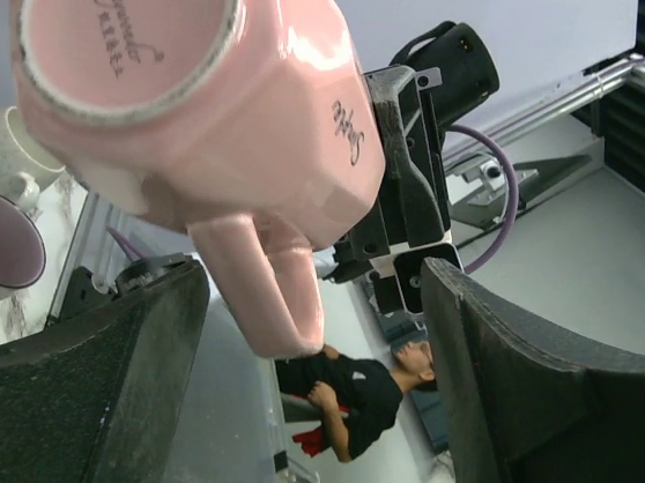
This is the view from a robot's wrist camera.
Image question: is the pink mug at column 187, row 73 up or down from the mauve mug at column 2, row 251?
up

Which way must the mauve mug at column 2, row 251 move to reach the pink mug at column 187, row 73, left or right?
right

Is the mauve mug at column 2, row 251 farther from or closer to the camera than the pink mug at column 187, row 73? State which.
farther

